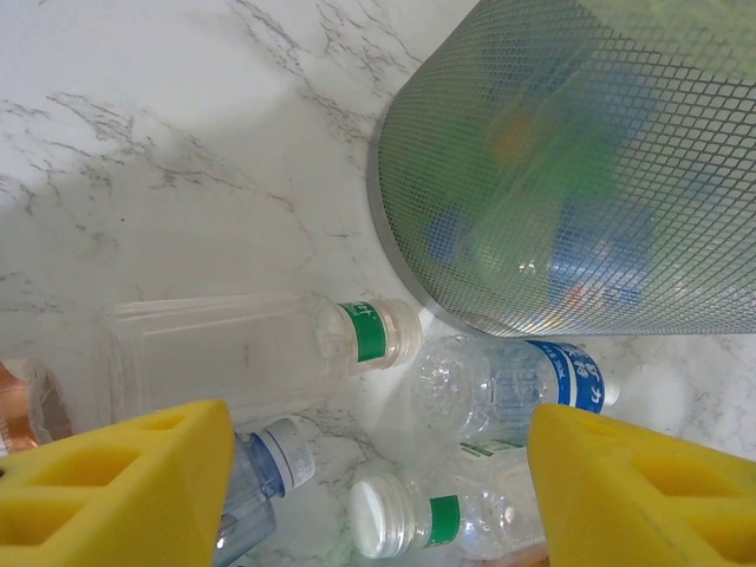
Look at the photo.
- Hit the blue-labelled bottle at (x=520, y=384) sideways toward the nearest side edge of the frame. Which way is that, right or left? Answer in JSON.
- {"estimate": "right"}
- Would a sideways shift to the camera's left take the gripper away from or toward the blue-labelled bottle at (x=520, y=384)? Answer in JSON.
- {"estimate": "away from"}
